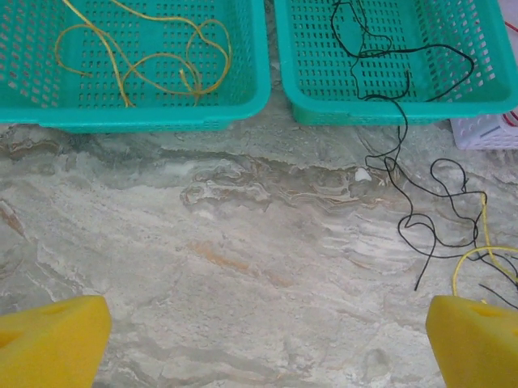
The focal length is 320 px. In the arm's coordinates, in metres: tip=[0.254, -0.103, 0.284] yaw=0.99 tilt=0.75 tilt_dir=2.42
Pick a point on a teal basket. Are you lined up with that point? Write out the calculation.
Teal basket: pixel (40, 93)
Going straight down, the gripper lands at: (234, 297)
Gap right in the image ≈ -0.215 m
Gap up in the image ≈ 0.208 m
Image right, in the arm's axes = (cos(yaw), sin(yaw)) = (cos(0.99), sin(0.99)) = (0.549, 0.836)
Image up, in the arm's axes = (-sin(yaw), cos(yaw)) = (-0.836, 0.549)
Move = gap right * image right + gap up * image up = -0.215 * (0.549, 0.836) + 0.208 * (-0.836, 0.549) = (-0.292, -0.066) m
Target = tip + move = (0.254, -0.103) + (-0.292, -0.066) = (-0.038, -0.169) m
Length of the move = sqrt((-0.292)^2 + (-0.066)^2) = 0.299 m
Lined up (within 0.02 m)? 0.299 >= 0.02, so no
